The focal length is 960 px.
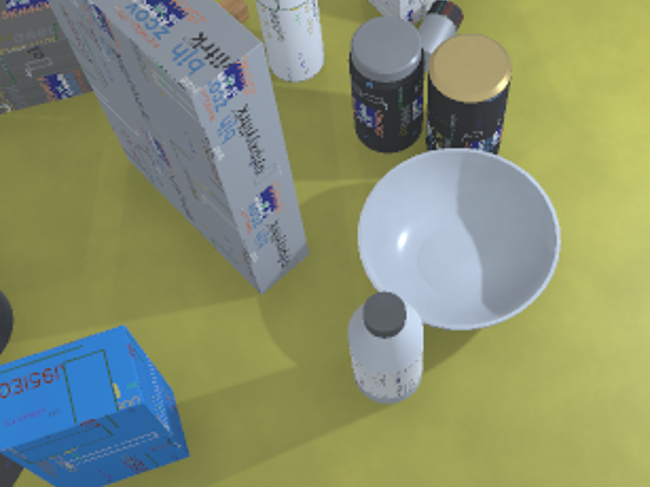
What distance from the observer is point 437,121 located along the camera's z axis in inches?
31.43

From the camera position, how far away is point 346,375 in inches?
30.89

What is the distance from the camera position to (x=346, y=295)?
2.676 feet

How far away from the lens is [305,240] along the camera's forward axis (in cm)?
80.9

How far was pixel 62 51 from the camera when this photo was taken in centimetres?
86.8

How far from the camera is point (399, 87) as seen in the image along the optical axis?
30.59 inches

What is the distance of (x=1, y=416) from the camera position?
0.635 metres

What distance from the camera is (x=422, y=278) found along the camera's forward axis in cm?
81.2
